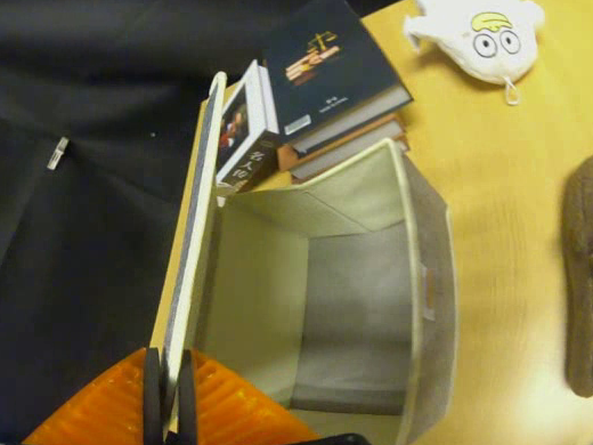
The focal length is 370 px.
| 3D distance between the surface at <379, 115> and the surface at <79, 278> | 85.7 cm |
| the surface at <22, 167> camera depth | 77.9 cm |
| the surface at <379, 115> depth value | 40.3 cm |
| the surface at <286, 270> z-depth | 44.2 cm |
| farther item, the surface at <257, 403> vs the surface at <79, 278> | the surface at <79, 278> |
